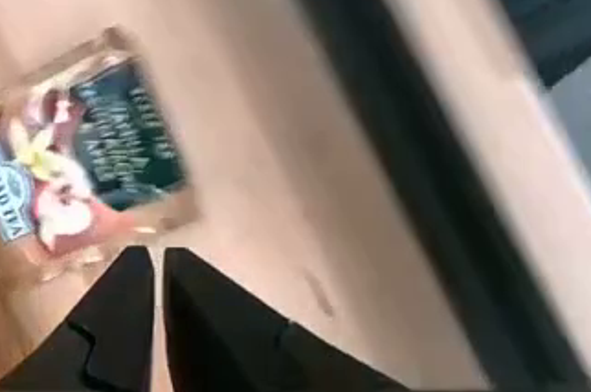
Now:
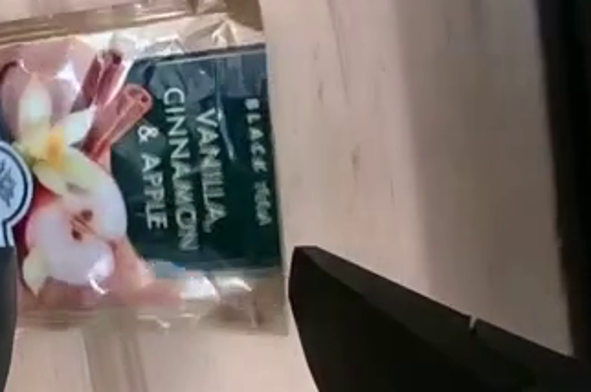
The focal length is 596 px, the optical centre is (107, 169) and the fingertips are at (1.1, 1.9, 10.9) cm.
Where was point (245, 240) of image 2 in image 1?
[162, 172]
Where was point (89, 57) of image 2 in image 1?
[40, 98]
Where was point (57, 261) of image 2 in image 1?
[59, 223]
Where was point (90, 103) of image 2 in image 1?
[48, 122]
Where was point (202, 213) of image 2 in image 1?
[132, 163]
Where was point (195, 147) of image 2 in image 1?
[115, 127]
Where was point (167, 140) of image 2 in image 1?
[98, 127]
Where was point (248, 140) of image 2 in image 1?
[140, 112]
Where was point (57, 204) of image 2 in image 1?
[48, 187]
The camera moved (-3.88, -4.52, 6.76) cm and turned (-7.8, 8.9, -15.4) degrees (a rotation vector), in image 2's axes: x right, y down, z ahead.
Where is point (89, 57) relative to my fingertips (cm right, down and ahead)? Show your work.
In image 1: (40, 98)
Lens distortion: small
With the camera's turn undone = (40, 98) rotated by (7.8, -8.9, 15.4) degrees = (-24, -18)
Disparity in x = -24 - 89 = -113 px
Pixels from centre = -24 - 107 = -131 px
Depth = (focal length * move right - pixels from centre * move ahead) / disparity = (596 * (-3.88) - (-131) * 6.76) / (-113) = (-2312.48 - (-885.56)) / (-113) = -1426.92 / (-113) = 12.6 cm
Right of the camera = (x - centre x) * depth / focal length = (89 - 107) * 12.6 / 596 = -0.4 cm
Down from the camera = (y - centre y) * depth / focal length = (57 - 169) * 12.6 / 596 = -2.4 cm
Offset = (right, down, depth) - fingertips = (-0.4, -2.4, 12.6) - (1.1, 1.9, 10.9) = (-1.5, -4.3, 1.7) cm
Would closing now pinch that exact spot? no
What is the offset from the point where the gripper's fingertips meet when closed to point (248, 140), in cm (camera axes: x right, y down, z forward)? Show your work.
In image 1: (140, 112)
Lens distortion: small
With the camera's turn undone = (140, 112) rotated by (7.8, -8.9, 15.4) degrees = (73, 28)
Disparity in x = 73 - 248 = -175 px
Pixels from centre = 73 - 107 = -34 px
Depth = (focal length * move right - pixels from centre * move ahead) / disparity = (596 * (-3.88) - (-34) * 6.76) / (-175) = (-2312.48 - (-229.84)) / (-175) = -2082.64 / (-175) = 11.9 cm
Right of the camera = (x - centre x) * depth / focal length = (248 - 107) * 11.9 / 596 = 2.8 cm
Down from the camera = (y - centre y) * depth / focal length = (140 - 169) * 11.9 / 596 = -0.6 cm
Offset = (right, down, depth) - fingertips = (2.8, -0.6, 11.9) - (1.1, 1.9, 10.9) = (1.7, -2.5, 1.0) cm
Would closing now pinch that exact spot? no
